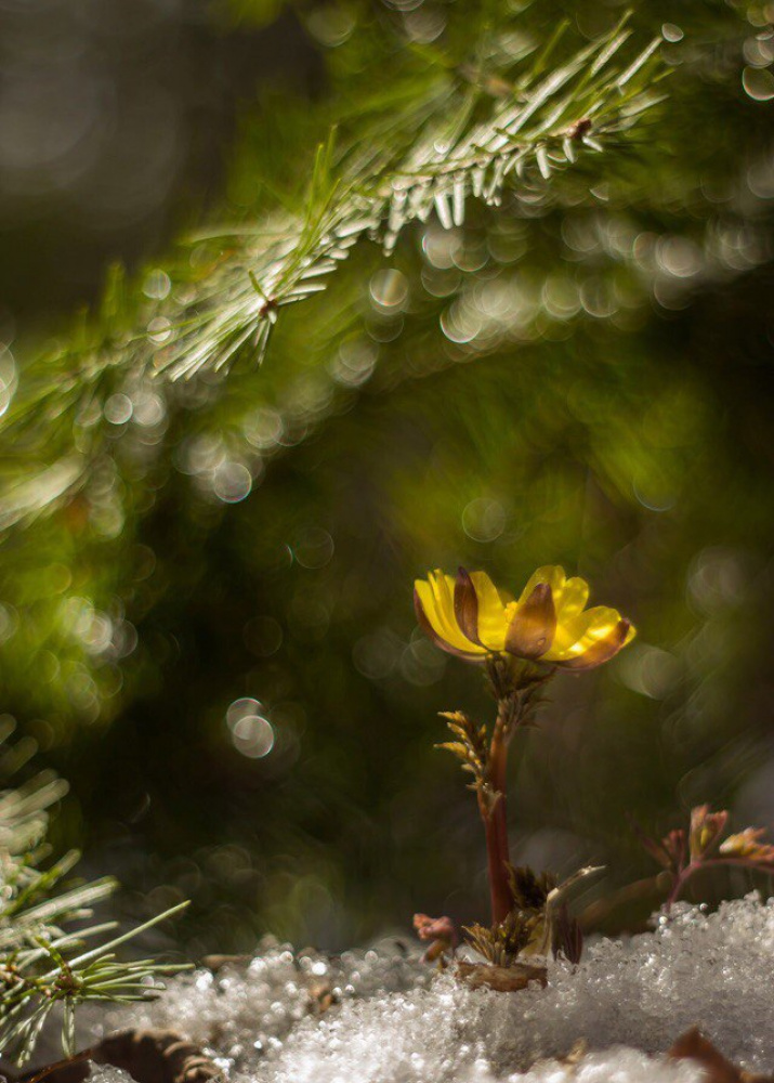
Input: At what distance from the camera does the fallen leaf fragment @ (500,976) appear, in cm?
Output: The distance from the camera to the fallen leaf fragment @ (500,976) is 24.5 cm.
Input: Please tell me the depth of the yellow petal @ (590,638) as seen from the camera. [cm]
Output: Seen from the camera, the yellow petal @ (590,638) lies at a depth of 25.1 cm.
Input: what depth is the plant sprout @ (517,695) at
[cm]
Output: In camera coordinates, the plant sprout @ (517,695) has a depth of 24.8 cm.
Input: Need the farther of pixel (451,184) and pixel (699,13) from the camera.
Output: In this photo, of pixel (451,184) and pixel (699,13), the more distant one is pixel (699,13).
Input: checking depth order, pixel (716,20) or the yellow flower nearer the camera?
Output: Between pixel (716,20) and the yellow flower, the one closer to the camera is the yellow flower.
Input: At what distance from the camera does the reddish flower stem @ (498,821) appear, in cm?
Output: From the lens, the reddish flower stem @ (498,821) is about 24.7 cm away.
